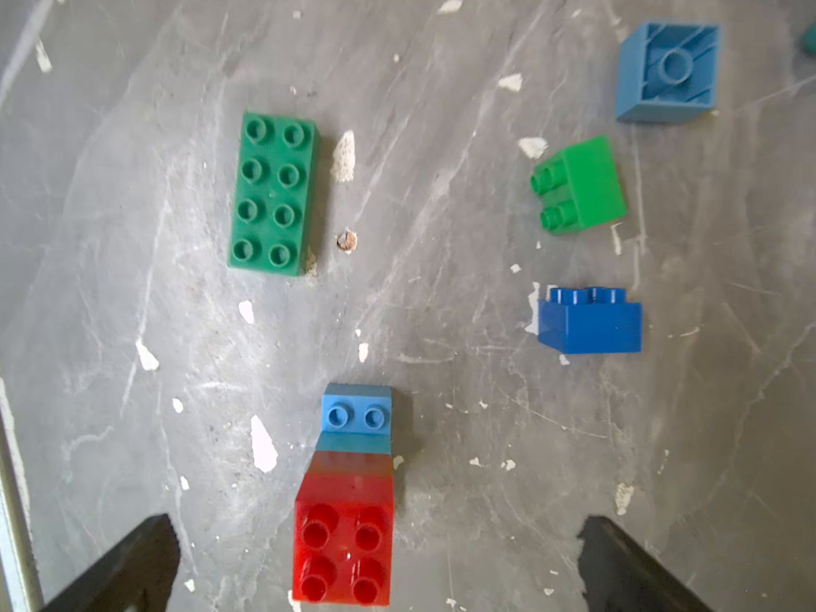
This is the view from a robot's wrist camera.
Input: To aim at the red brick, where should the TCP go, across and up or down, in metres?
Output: 0.009 m left and 0.038 m down, roughly.
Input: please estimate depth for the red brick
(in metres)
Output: Maybe 0.133 m.
